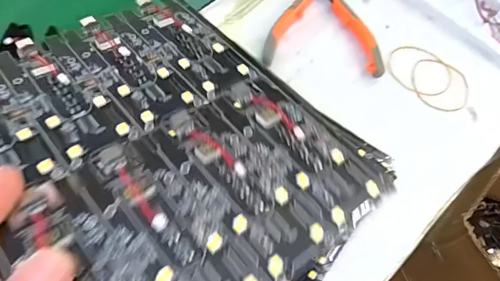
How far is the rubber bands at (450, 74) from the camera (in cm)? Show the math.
Edges: (387, 58), (476, 117)
Real size ≈ 11.1 cm
Size in the image = √((476 - 387)² + (117 - 58)²) = 107 px
Focal length ≈ 380 px
Distance from the camera = focal length · real size / size in the image = 380 · 11.1 / 107 = 39.4 cm
